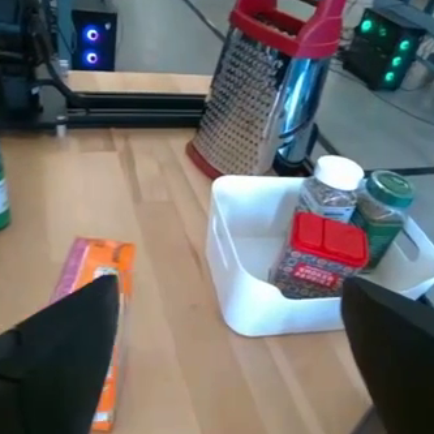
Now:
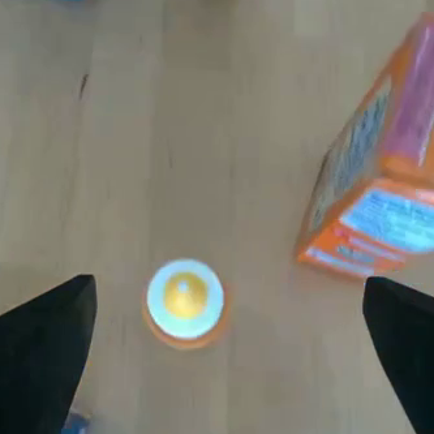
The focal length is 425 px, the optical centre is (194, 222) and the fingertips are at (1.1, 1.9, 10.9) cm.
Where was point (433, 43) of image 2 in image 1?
[77, 250]
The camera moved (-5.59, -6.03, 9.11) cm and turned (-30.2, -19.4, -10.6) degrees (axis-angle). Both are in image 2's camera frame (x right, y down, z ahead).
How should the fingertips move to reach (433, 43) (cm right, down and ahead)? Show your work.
In image 1: (77, 250)
Lens distortion: small
With the camera's turn undone = (77, 250) rotated by (30.2, 19.4, 10.6) degrees = (241, 2)
Disparity in x = 241 - 433 = -192 px
Pixels from centre = 241 - 194 = 47 px
Depth = (focal length * move right - pixels from centre * move ahead) / disparity = (425 * (-5.59) - 47 * 9.11) / (-192) = (-2375.75 - 428.17) / (-192) = -2803.92 / (-192) = 14.6 cm
Right of the camera = (x - centre x) * depth / focal length = (433 - 194) * 14.6 / 425 = 8.2 cm
Down from the camera = (y - centre y) * depth / focal length = (43 - 222) * 14.6 / 425 = -6.1 cm
Offset = (right, down, depth) - fingertips = (8.2, -6.1, 14.6) - (1.1, 1.9, 10.9) = (7.1, -8.0, 3.7) cm
Between the fingers? no
